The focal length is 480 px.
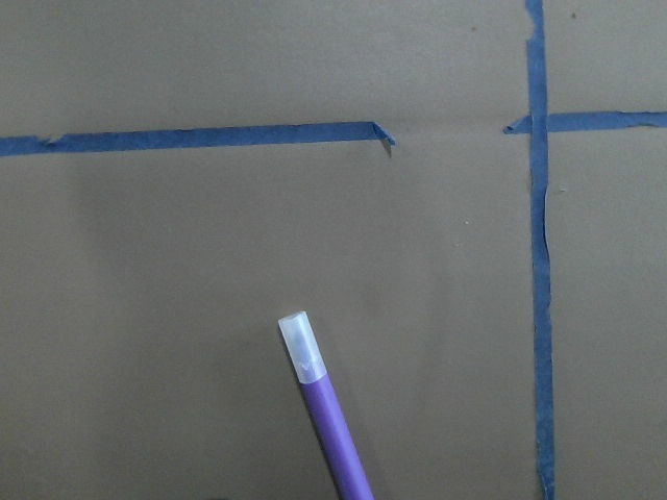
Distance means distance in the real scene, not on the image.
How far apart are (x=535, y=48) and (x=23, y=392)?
33.8 cm

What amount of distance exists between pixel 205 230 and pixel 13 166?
4.30 inches

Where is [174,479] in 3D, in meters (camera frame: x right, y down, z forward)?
(-0.088, 0.128, 0.266)

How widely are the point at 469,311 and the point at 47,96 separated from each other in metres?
0.258

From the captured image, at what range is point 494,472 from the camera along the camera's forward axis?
0.885ft

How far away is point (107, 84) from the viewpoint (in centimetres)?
25.9

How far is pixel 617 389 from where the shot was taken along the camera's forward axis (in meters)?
0.270

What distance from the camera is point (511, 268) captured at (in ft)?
0.874

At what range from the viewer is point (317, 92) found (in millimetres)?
261

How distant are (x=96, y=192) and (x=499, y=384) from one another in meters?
0.245

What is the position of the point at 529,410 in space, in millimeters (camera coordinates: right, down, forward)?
(109, 91, 269)

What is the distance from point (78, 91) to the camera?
25.9cm

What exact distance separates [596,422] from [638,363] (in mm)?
41

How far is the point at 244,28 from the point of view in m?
0.259

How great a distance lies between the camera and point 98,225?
10.30 inches

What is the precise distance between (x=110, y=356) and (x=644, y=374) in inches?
11.68

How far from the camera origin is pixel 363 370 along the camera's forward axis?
267mm

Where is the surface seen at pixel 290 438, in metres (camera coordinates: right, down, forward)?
(-0.025, 0.105, 0.267)
